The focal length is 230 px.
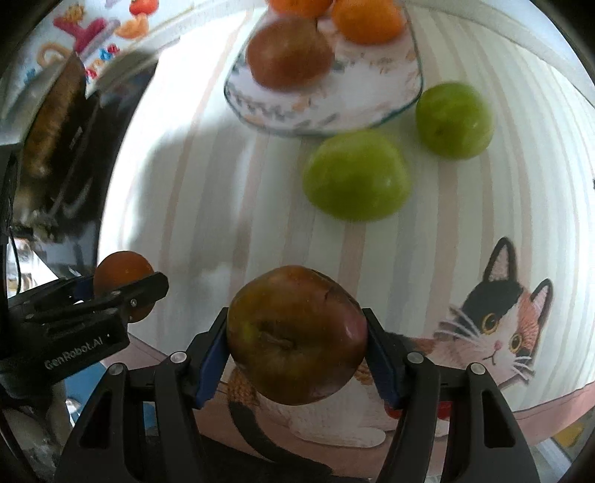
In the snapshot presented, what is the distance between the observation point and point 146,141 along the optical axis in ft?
0.69

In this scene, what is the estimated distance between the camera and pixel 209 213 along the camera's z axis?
175 mm

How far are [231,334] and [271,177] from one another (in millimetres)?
116

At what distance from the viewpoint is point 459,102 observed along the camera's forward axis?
0.09 m

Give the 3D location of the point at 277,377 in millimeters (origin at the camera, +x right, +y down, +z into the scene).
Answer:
(-8, 53, 78)

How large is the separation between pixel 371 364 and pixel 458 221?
112mm

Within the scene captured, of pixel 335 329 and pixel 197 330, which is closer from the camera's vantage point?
pixel 335 329

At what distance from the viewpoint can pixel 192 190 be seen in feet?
0.60

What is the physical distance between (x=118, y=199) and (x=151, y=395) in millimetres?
257

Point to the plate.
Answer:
[372,97]

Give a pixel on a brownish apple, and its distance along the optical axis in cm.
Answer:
(295, 334), 8.1 cm

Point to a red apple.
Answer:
(290, 51)

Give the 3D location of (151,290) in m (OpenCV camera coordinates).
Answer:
(-0.090, 0.029, 0.119)

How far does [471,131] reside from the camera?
0.10 meters

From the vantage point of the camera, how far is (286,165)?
163mm

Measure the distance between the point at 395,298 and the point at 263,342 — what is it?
9.4cm

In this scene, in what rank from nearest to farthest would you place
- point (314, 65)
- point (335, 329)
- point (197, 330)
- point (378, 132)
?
point (335, 329), point (314, 65), point (378, 132), point (197, 330)

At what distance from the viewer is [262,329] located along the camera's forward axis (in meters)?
0.08

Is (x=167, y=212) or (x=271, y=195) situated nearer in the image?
(x=271, y=195)

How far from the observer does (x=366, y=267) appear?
0.14m
